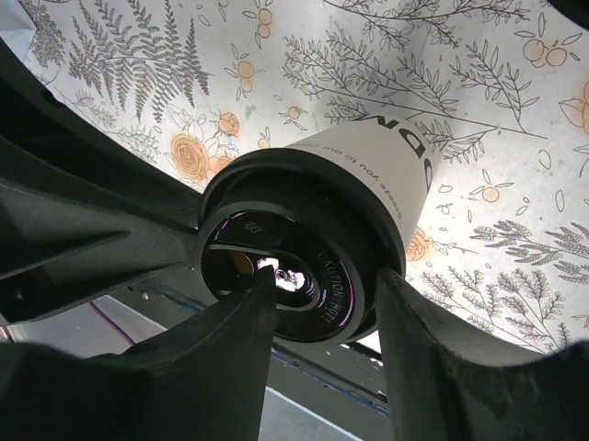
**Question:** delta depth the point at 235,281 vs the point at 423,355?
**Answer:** About 0.093 meters

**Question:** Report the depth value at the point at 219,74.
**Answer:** About 0.280 meters

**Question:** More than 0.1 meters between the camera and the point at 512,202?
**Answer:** Yes

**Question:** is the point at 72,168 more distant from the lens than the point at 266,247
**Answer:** Yes

